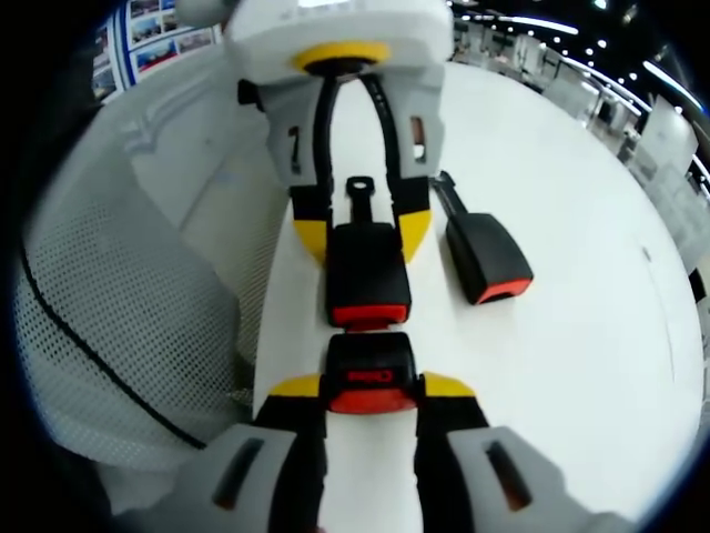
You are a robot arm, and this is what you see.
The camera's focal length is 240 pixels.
Query: Give the depth of point (559, 311) relative to the camera. [centimetres] Format: JSON
Result: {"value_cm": 15.3}
Query: I'd like the distance from the camera to point (403, 374). [centimetres] Format: JSON
Result: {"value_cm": 11.5}
Query: Let me check the distance from point (513, 382) to point (403, 374). [centimetres] Format: JSON
Result: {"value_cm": 9.0}
Query: Does the camera see point (293, 358) at a greater distance than point (285, 229)? Format: JSON
Result: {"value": false}
